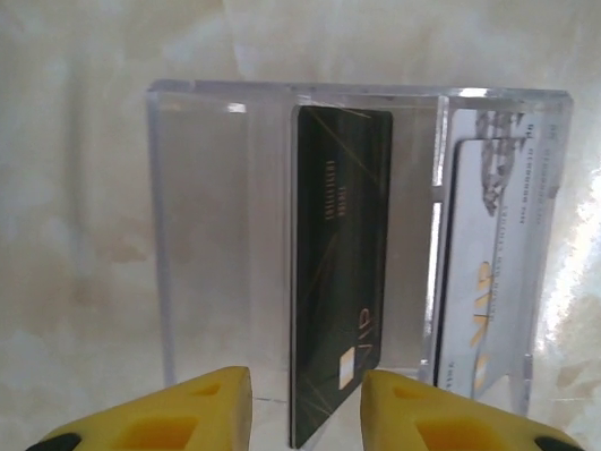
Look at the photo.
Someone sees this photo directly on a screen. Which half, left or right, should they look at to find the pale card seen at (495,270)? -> Right.
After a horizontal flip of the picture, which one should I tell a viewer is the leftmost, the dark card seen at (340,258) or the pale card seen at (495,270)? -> The pale card.
